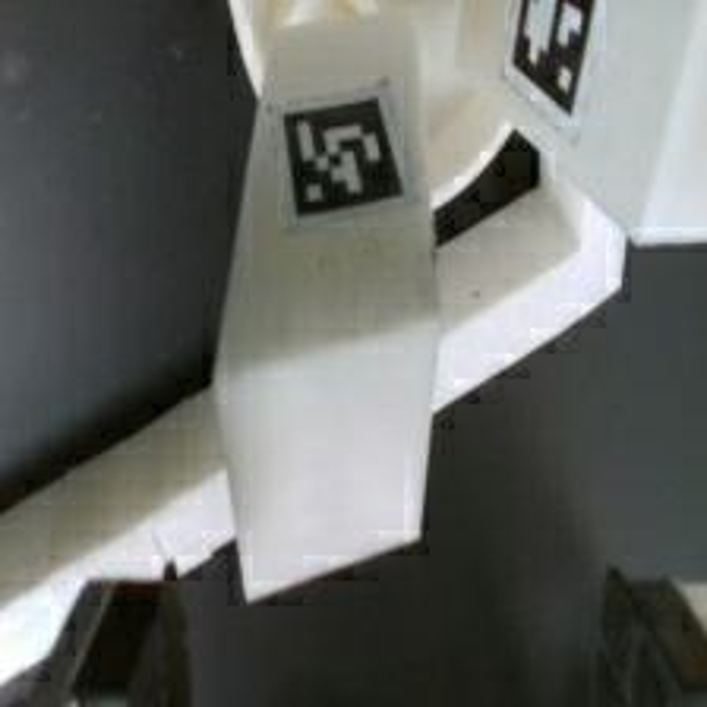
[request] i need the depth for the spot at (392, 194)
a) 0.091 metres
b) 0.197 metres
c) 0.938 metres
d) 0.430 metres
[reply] a) 0.091 metres
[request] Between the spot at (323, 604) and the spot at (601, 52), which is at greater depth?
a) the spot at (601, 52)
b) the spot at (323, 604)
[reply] b) the spot at (323, 604)
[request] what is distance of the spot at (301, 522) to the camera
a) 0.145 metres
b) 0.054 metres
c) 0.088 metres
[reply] c) 0.088 metres
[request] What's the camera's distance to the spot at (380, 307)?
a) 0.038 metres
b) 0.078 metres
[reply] b) 0.078 metres
